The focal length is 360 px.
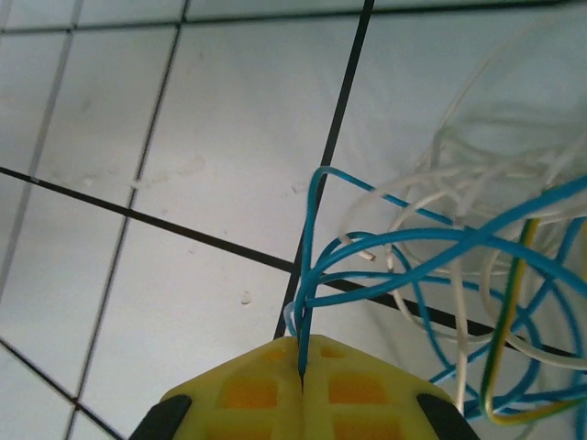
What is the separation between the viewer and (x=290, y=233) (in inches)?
5.44

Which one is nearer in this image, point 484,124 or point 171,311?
point 484,124

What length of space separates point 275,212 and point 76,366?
0.138 metres

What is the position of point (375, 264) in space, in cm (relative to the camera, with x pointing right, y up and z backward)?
(2.8, -1.4, -12.1)

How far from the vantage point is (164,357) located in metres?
0.159

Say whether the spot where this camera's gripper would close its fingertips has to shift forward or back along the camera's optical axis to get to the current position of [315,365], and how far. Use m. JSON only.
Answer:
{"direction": "back", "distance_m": 0.019}

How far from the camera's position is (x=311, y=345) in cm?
8.3

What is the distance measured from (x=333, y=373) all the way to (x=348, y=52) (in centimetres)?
11.6

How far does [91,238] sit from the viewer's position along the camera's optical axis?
19.4cm

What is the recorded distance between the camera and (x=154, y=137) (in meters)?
0.181

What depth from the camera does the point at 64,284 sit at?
199 millimetres

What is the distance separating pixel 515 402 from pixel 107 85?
0.235m

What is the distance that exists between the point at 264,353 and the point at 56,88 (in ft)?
0.783

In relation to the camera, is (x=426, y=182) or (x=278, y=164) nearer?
(x=426, y=182)

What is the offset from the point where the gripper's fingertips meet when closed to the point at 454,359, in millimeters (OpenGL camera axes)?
(46, -6, -14)

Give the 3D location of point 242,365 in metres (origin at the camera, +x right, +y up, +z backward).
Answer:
(-0.010, -0.029, -0.075)

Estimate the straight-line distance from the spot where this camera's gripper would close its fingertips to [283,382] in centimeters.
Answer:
2.6

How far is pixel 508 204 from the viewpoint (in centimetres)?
10.6

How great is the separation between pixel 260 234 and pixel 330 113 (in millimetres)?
54

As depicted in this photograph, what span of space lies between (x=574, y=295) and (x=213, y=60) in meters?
0.165

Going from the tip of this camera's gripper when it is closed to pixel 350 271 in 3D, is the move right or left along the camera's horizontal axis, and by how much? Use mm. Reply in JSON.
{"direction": "right", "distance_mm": 18}

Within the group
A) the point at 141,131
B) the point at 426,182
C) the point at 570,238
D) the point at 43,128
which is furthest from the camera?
the point at 43,128

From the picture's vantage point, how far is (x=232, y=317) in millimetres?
145

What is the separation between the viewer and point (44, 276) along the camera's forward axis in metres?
0.209

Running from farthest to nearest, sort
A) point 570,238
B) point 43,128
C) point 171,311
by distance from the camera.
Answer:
point 43,128
point 171,311
point 570,238

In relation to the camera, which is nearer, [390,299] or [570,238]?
[570,238]

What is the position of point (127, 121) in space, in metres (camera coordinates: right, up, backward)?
(-0.089, 0.055, -0.192)
